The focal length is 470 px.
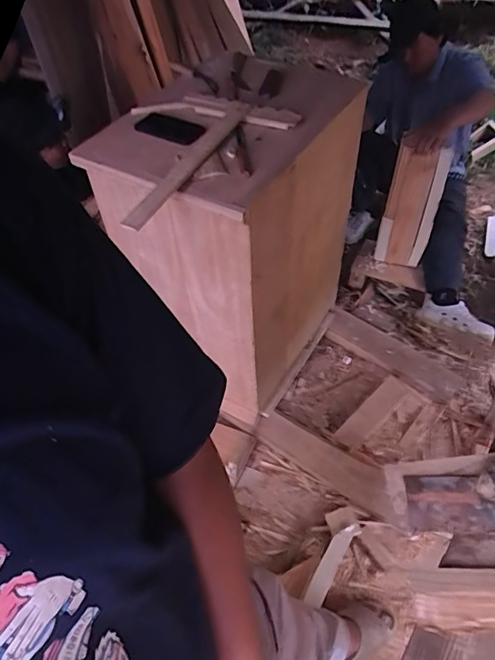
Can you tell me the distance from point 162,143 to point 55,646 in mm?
1018

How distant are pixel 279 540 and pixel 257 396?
0.431m

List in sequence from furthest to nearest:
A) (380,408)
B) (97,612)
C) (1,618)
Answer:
1. (380,408)
2. (97,612)
3. (1,618)

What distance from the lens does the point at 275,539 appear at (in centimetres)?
137.9

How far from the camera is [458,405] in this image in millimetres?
1613

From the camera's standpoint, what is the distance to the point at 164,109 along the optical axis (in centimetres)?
119.0

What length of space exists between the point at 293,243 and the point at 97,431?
1.041 m

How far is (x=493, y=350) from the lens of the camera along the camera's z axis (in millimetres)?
1753

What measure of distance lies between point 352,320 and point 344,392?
0.307 metres

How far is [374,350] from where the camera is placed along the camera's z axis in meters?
1.724

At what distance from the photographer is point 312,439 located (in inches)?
59.47

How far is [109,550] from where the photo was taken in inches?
9.38

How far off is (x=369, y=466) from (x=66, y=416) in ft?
4.448

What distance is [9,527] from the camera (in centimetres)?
19.9

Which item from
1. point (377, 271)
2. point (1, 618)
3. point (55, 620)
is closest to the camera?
point (1, 618)

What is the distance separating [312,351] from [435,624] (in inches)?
46.69

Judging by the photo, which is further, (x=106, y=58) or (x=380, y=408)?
(x=106, y=58)

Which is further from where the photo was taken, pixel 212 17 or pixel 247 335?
pixel 212 17

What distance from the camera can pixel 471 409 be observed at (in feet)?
5.285

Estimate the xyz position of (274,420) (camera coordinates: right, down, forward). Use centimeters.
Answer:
(8.8, 30.1, 156.0)

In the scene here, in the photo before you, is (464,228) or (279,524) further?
(464,228)

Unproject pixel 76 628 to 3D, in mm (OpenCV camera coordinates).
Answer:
(-86, 149, 236)

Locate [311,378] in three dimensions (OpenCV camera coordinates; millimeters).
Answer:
(233, 178, 1719)
